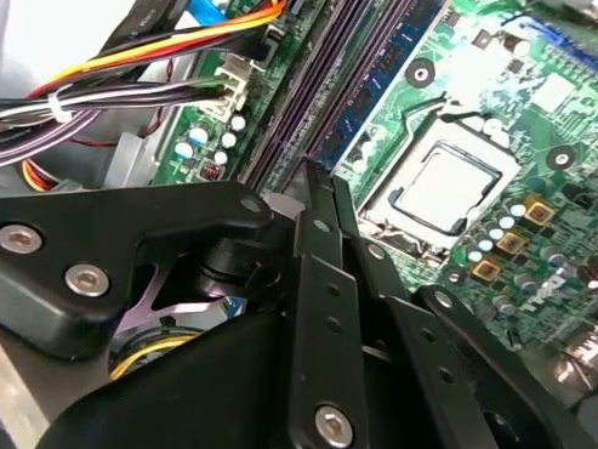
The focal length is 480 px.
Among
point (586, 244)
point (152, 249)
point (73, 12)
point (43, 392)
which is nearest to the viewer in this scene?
point (43, 392)

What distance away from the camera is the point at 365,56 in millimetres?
190

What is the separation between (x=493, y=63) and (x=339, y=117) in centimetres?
6.5

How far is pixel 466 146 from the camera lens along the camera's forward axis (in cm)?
20.7

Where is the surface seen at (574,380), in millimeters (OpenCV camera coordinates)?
(147, 83, 259)

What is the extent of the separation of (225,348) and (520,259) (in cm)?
20.4

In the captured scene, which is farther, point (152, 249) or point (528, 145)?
point (528, 145)

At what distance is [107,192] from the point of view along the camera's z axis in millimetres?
94

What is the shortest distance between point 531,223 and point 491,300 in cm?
4.8

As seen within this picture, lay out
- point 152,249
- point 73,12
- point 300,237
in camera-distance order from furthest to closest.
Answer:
point 73,12
point 300,237
point 152,249

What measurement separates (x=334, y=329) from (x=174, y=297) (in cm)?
4.1

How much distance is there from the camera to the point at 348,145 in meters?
0.18

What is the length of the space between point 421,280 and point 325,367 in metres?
0.19

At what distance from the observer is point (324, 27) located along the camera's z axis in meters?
0.18

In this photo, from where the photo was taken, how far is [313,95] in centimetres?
19.8

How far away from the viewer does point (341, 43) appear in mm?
187

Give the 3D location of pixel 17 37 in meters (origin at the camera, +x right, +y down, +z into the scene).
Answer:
(-0.127, -0.084, 0.210)

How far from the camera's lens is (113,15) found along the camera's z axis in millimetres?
202

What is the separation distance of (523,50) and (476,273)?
0.10 m

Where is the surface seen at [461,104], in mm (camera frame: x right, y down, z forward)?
(67, -49, 201)

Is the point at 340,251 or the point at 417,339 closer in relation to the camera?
the point at 417,339

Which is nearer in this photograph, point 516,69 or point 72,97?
point 72,97

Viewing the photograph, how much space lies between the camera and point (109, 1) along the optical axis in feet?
0.66
